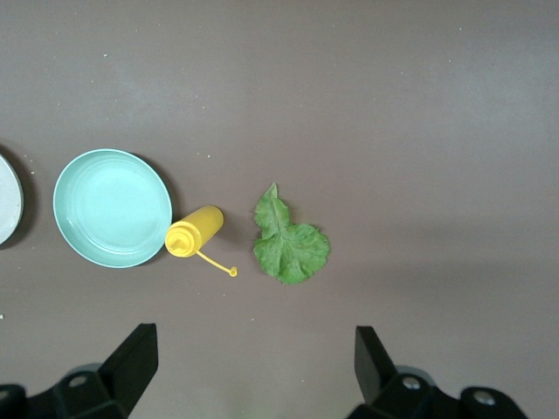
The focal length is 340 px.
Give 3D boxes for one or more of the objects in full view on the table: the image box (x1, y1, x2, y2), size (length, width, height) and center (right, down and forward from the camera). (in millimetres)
1. yellow squeeze bottle: [165, 205, 238, 277], [98, 44, 153], [-94, 41, 495] mm
2. green leaf: [254, 183, 330, 284], [154, 107, 20], [6, 52, 560] mm

